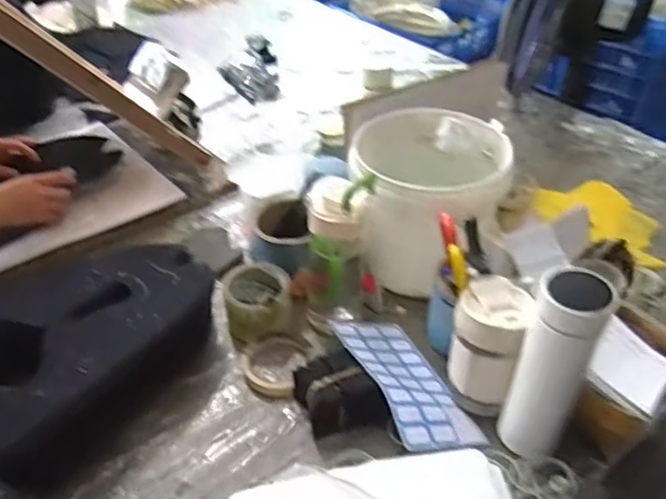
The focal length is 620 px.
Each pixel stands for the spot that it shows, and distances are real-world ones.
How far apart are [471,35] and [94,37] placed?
5.242ft

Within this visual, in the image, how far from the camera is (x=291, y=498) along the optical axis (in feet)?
1.96

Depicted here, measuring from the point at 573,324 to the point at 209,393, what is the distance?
42.9 cm

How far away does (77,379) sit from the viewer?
0.65 metres

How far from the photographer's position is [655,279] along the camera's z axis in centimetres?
89.5

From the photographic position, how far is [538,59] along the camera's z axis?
132.9cm

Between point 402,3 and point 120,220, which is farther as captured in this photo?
point 402,3

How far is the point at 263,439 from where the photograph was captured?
0.71 metres

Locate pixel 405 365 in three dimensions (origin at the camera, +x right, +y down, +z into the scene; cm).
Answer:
(8.9, 14.3, 77.7)

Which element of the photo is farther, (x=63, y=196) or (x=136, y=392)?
(x=63, y=196)

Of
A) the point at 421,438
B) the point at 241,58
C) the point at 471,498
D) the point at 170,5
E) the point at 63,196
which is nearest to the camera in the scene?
the point at 471,498

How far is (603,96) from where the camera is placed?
4.881 ft

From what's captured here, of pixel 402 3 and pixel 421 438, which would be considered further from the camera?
pixel 402 3

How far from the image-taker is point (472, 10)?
265.2 cm

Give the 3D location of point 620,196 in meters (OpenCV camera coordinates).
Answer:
(0.448, -0.083, 1.008)

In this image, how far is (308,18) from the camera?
1.77 meters

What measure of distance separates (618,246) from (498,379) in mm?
322

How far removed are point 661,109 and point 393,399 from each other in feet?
3.78

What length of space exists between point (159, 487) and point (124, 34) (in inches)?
50.68

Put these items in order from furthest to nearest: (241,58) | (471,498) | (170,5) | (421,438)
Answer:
(170,5) → (241,58) → (421,438) → (471,498)

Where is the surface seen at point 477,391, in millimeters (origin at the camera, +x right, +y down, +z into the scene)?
(160, 159, 708)

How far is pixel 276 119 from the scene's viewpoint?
1.36 m

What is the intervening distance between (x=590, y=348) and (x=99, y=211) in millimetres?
767
